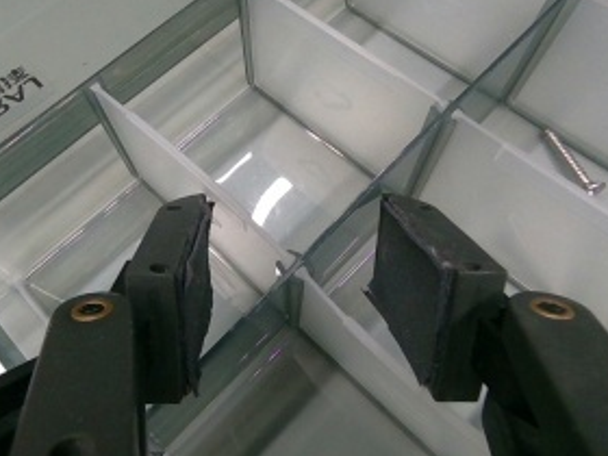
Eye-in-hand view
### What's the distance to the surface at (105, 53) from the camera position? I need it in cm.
It's about 16.2 centimetres away.

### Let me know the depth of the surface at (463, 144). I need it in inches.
Somewhere near 4.2 inches.

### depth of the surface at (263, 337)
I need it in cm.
I'd estimate 11.3 centimetres.

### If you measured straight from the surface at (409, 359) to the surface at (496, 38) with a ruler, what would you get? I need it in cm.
Estimated: 10.5 centimetres.

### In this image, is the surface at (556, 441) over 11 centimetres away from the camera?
No

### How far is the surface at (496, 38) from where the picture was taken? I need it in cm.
14.0 centimetres, roughly.

